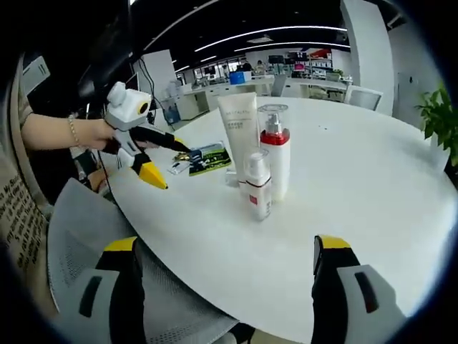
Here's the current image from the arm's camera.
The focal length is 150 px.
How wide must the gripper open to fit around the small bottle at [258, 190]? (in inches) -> about 1.4 inches
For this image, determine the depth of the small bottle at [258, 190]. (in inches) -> about 7.7 inches
